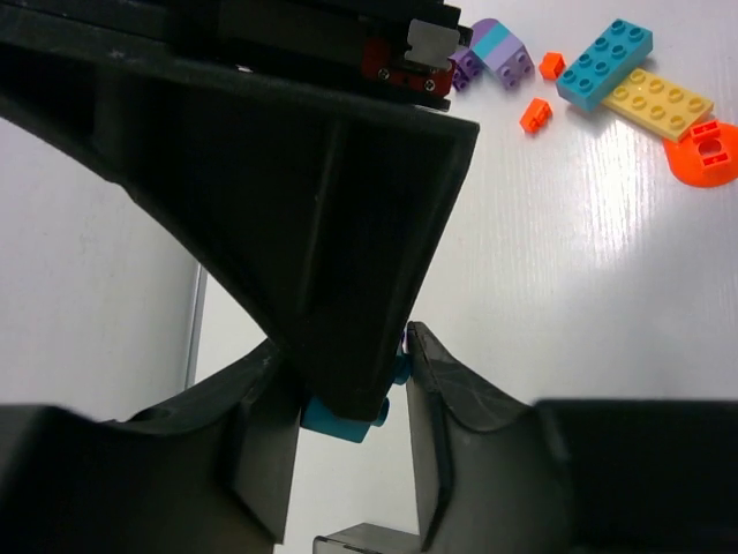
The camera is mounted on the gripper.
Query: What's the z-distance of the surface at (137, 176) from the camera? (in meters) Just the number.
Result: 0.078
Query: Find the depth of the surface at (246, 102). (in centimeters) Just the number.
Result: 7.6
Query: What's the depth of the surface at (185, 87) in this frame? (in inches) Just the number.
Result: 2.9
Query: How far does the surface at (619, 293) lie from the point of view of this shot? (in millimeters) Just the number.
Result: 324
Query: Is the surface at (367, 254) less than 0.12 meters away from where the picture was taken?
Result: yes
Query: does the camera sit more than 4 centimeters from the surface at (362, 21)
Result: yes
